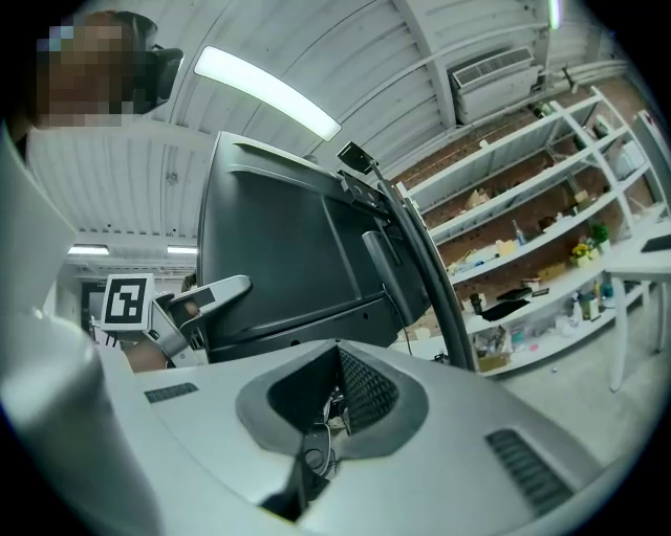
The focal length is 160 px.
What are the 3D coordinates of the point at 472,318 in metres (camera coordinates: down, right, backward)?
(0.468, 1.196, -1.114)

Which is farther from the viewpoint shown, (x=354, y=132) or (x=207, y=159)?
(x=354, y=132)

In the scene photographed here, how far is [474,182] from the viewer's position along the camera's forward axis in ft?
4.382

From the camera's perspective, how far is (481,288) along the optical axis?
4.451 feet

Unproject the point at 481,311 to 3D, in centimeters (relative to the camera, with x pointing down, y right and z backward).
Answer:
(40.2, 127.7, -108.3)

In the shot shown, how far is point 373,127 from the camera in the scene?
1530mm

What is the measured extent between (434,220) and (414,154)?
929mm

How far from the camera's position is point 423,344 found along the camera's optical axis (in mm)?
1709

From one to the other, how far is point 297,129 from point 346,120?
55.3 cm

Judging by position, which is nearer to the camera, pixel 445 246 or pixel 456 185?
pixel 456 185

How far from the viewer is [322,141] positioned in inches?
63.04

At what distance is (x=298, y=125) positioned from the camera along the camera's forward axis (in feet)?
4.306

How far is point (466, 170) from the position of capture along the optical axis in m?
1.062

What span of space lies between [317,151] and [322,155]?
0.099 m

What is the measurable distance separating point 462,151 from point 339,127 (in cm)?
160.5

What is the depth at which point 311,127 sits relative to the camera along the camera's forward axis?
1070mm

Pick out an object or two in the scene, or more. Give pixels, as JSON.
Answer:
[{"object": "screen", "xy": [282, 251]}]
